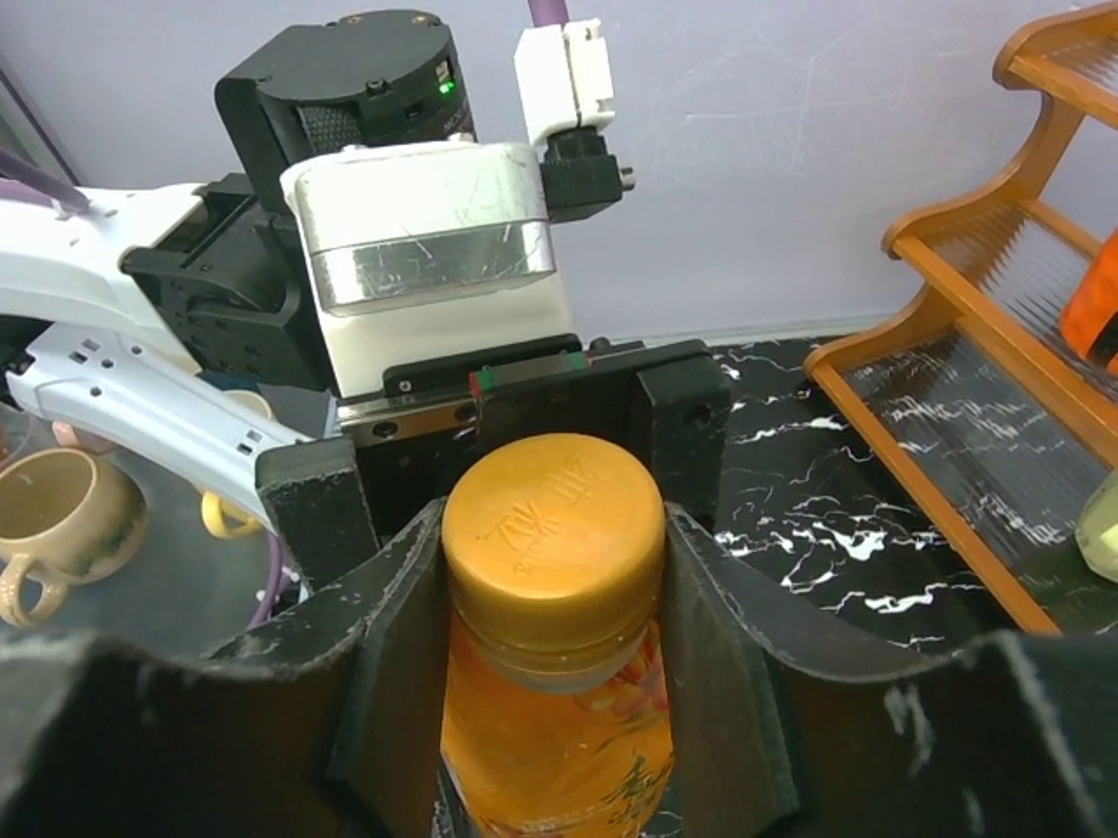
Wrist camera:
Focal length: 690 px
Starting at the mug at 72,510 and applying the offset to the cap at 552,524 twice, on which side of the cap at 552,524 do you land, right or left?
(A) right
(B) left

(A)

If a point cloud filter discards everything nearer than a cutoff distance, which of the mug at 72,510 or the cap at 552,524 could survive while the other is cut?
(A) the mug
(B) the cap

(A)

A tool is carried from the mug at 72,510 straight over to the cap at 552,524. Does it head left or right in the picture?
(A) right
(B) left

(A)

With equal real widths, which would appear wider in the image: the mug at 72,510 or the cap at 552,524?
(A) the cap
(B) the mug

(A)

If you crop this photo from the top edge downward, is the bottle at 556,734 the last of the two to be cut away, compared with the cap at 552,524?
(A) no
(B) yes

(B)

